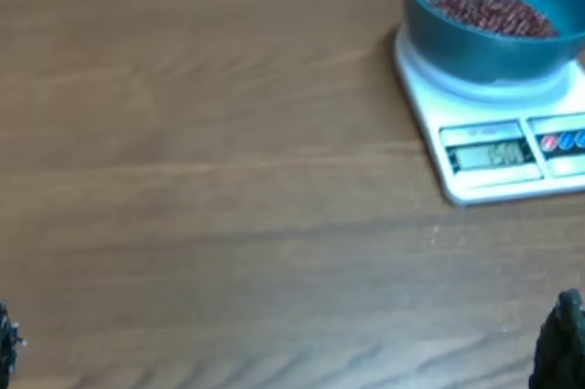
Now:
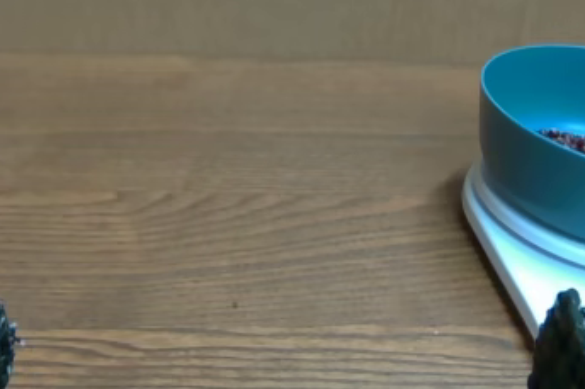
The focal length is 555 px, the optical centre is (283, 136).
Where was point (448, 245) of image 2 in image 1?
[380, 87]
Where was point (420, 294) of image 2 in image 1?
[358, 124]
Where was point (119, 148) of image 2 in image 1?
[126, 28]
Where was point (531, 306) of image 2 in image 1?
[432, 132]
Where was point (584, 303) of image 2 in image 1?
[465, 122]
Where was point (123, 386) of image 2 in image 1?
[163, 198]
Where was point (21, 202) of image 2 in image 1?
[62, 81]
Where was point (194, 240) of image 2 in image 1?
[196, 98]
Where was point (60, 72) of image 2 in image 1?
out of view
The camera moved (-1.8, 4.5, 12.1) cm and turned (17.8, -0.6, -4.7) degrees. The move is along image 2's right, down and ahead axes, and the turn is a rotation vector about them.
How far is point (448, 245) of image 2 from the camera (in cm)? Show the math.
Match in image 1: (380, 87)
Lens distortion: small
Corrected for the turn = (380, 87) rotated by (-17.8, 0.6, 4.7) degrees = (385, 270)
Disparity in x = 385 − 448 = -63 px
Pixels from centre = 385 − 283 = 102 px
Depth = (focal length × move right − pixels from centre × move ahead) / disparity = (555 × (-1.8) − 102 × 12.1) / (-63) = (-999 − 1234.2) / (-63) = -2233.2 / (-63) = 35.4 cm
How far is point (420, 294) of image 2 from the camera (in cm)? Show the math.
Match in image 1: (358, 124)
Lens distortion: small
Corrected for the turn = (358, 124) rotated by (-17.8, 0.6, 4.7) degrees = (361, 308)
Disparity in x = 361 − 420 = -59 px
Pixels from centre = 361 − 283 = 78 px
Depth = (focal length × move right − pixels from centre × move ahead) / disparity = (555 × (-1.8) − 78 × 12.1) / (-59) = (-999 − 943.8) / (-59) = -1942.8 / (-59) = 32.9 cm
